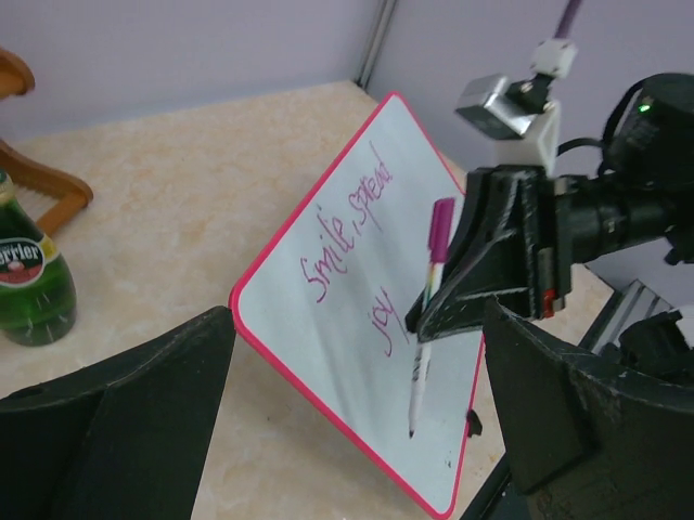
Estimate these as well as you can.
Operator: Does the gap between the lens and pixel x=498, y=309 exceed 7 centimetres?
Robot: yes
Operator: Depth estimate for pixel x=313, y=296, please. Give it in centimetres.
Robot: 34.1 centimetres
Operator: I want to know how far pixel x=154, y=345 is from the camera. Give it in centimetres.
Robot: 10.6 centimetres
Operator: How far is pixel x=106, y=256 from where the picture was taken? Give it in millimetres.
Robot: 490 millimetres
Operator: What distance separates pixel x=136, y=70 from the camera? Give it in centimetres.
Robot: 63.1 centimetres
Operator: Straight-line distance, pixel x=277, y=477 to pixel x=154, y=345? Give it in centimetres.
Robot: 34.1 centimetres
